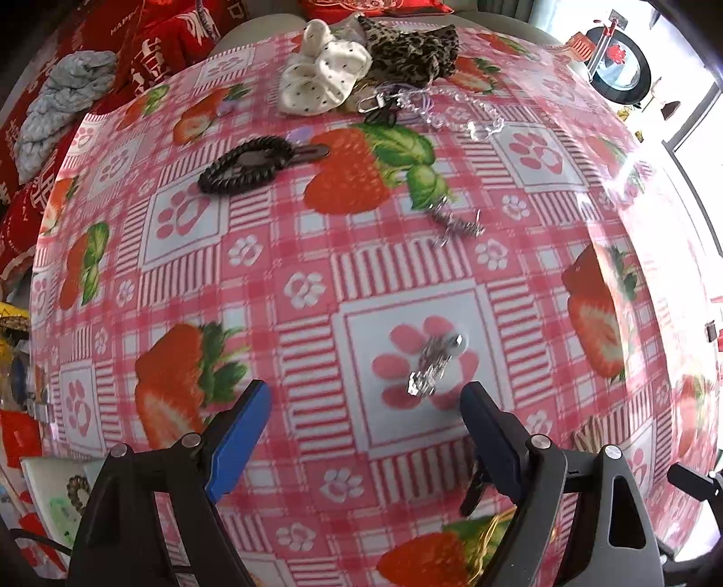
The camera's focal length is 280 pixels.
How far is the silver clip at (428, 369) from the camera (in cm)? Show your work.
Physical size ~ 3.1 cm
Opposite edges: (413, 395), (449, 336)
Size in the image = sqrt((449 - 413)**2 + (395 - 336)**2) = 69 px
Depth = focal length * physical size / size in the image = 280 * 3.1 / 69 = 12.6 cm
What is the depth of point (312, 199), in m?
0.144
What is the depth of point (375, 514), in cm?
10.4
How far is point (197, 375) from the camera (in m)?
0.122
